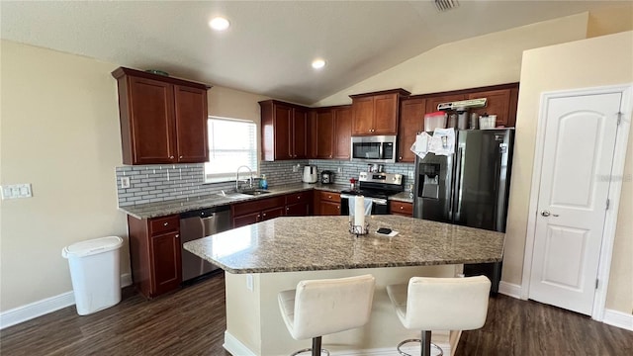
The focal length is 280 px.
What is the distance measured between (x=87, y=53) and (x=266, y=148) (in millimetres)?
2385

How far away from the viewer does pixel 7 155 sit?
2303 mm

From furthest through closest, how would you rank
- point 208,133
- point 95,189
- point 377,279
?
point 208,133
point 95,189
point 377,279

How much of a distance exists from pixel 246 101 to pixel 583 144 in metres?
3.97

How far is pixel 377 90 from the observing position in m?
4.45

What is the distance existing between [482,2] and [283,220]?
2.91m

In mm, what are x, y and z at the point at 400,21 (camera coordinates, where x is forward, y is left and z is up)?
(2967, -901, 1690)

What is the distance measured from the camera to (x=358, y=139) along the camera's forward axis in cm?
432

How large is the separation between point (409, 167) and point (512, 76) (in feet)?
5.57

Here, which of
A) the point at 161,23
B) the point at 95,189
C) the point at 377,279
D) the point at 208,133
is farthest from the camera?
the point at 208,133

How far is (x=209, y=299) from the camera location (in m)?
2.82

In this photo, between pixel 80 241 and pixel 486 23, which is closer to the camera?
pixel 80 241

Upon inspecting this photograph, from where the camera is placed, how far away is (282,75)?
3803 mm

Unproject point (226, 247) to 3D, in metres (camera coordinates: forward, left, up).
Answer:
(1.72, 0.56, -0.44)

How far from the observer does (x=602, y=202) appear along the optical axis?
96.4 inches

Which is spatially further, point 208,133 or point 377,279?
point 208,133

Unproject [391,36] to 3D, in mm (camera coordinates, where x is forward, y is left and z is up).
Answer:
(3266, -886, 1684)

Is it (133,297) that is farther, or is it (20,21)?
(133,297)

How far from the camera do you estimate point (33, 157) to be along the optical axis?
242cm

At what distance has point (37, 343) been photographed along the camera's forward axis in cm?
217

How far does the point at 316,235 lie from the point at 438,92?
9.47 feet

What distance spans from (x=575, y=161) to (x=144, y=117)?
4194 mm

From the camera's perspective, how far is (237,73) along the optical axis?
3508 mm
